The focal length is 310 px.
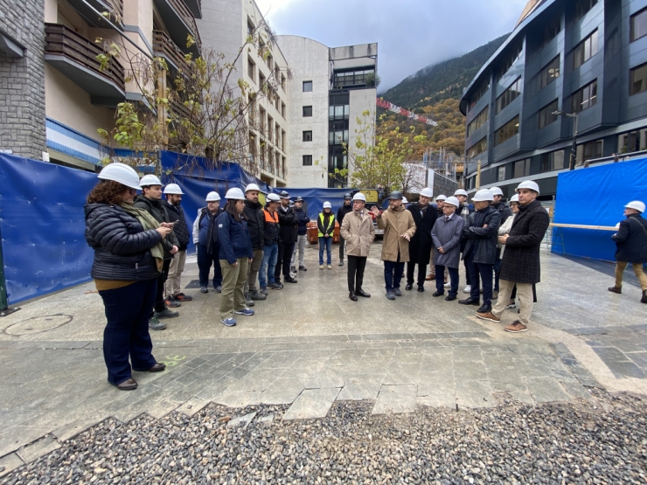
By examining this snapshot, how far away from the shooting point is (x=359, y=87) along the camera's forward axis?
4072 centimetres

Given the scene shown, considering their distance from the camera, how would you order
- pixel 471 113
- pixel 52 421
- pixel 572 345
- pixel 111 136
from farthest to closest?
1. pixel 471 113
2. pixel 111 136
3. pixel 572 345
4. pixel 52 421

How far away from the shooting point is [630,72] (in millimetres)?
20938

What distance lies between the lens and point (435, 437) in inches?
84.5

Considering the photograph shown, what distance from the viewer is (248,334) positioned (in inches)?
154

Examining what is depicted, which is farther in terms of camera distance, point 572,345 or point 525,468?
point 572,345

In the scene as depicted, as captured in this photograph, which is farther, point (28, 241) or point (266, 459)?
point (28, 241)

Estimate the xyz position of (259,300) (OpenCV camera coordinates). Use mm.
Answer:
(-1137, 1021, 5414)

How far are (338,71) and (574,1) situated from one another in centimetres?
2878

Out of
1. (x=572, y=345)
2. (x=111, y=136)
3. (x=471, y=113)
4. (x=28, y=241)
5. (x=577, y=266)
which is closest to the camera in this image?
(x=572, y=345)

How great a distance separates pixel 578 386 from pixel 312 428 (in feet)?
8.04

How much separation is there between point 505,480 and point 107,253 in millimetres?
3203

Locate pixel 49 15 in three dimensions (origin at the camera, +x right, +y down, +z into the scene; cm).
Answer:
(-864, -717, 965)

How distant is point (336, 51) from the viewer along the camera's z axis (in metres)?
46.2

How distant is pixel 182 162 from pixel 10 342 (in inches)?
214

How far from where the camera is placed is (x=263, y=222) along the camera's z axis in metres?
5.31

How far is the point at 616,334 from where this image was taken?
3928 millimetres

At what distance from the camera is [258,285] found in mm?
6508

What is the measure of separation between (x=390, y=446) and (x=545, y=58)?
38.6 metres

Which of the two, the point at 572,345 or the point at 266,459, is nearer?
the point at 266,459

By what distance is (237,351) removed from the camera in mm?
3406

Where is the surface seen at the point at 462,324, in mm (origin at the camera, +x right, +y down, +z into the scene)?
(1923, 1141, 4246)

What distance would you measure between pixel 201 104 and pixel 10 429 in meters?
7.78
